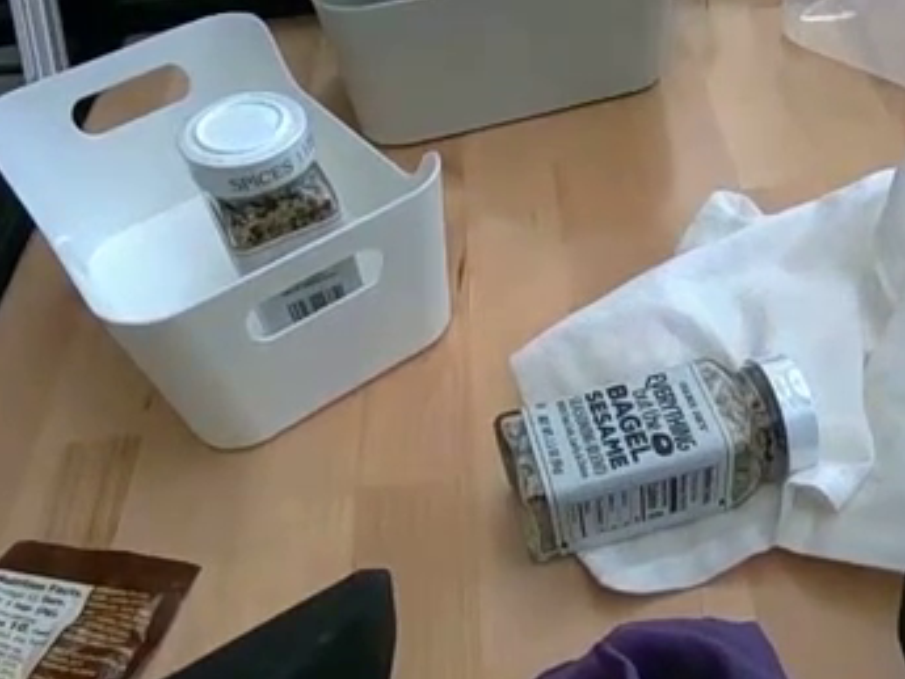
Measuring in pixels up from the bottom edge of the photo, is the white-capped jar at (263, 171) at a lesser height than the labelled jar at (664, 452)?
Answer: no
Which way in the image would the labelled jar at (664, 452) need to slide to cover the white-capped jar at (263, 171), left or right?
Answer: left
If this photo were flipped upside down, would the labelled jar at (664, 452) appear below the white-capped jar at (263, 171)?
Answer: no
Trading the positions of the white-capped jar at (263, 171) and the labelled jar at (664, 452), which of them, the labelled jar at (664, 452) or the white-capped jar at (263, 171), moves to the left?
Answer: the labelled jar
